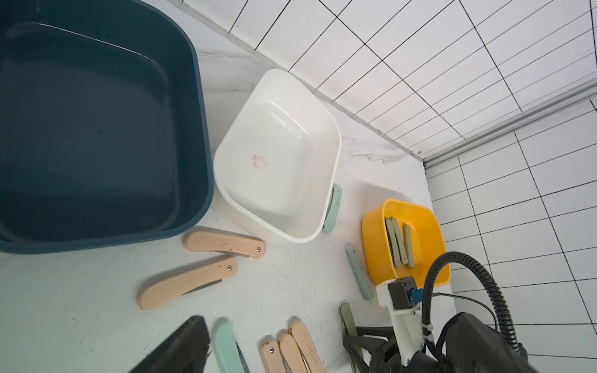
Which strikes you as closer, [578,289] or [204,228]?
[204,228]

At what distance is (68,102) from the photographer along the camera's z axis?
279 millimetres

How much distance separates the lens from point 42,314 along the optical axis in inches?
8.94

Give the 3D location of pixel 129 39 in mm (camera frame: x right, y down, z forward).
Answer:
(-192, -159, 315)

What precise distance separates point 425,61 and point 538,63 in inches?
10.64

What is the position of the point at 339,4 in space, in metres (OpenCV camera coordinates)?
(0.073, -0.294, 0.430)

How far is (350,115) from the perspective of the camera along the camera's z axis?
66.5cm

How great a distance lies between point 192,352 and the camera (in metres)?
0.092

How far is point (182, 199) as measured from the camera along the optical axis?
306mm

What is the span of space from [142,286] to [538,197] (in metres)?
0.865

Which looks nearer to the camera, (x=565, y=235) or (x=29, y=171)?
(x=29, y=171)

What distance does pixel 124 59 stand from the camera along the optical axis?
32.4cm

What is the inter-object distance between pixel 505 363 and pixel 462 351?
20 millimetres

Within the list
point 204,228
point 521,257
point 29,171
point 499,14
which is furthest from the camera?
point 521,257

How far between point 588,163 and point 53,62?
991mm

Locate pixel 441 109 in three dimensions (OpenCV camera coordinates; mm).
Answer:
(392, -197, 655)

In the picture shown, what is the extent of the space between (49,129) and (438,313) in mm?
740

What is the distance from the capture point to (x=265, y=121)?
0.438 meters

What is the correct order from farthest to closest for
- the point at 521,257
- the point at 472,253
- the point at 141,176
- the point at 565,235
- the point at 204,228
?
the point at 472,253, the point at 521,257, the point at 565,235, the point at 204,228, the point at 141,176

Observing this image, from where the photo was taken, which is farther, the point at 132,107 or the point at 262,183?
the point at 262,183

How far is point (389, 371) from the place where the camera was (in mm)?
302

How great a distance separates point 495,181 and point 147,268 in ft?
2.826

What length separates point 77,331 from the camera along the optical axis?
0.770 feet
